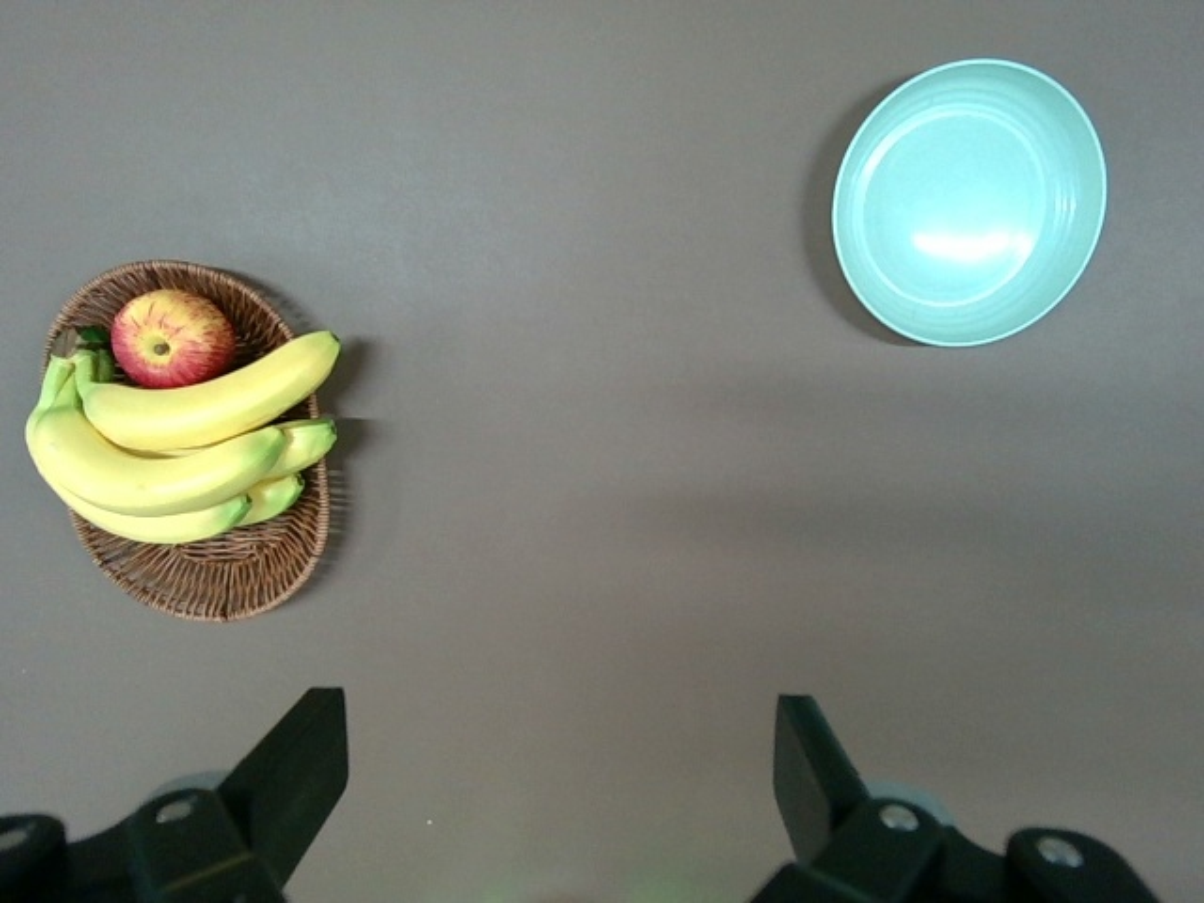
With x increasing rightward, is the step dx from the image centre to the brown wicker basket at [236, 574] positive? No.
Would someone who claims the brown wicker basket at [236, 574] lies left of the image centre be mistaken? No.
